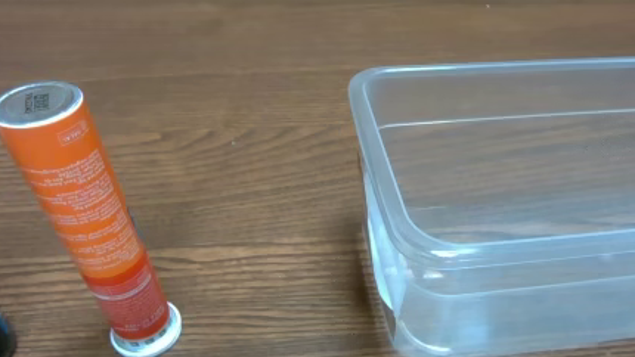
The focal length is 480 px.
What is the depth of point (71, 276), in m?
0.270
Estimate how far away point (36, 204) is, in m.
0.306
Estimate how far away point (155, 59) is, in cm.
44.1
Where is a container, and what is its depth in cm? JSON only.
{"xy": [589, 220], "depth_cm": 32.3}
